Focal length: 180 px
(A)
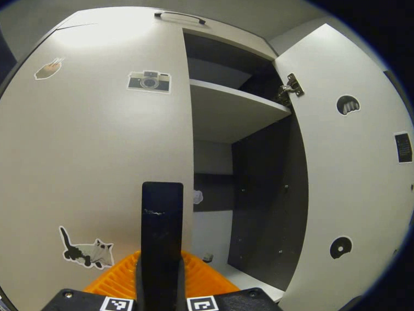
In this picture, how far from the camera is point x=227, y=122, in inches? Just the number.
16.3

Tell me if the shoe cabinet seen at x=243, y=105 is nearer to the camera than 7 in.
no

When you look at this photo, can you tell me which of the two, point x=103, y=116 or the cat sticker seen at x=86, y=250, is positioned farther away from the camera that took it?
point x=103, y=116

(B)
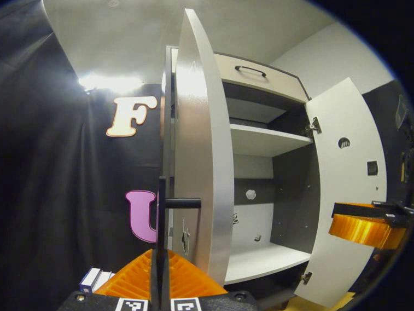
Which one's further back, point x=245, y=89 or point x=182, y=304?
point x=245, y=89

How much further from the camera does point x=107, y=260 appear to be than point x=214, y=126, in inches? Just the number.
4.2

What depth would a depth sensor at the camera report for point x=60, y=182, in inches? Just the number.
7.7

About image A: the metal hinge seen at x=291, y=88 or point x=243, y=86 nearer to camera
metal hinge seen at x=291, y=88

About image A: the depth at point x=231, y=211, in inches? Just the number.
21.1

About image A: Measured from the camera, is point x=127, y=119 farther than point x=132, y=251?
yes

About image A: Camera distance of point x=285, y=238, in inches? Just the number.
12.3

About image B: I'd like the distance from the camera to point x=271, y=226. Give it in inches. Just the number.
9.4

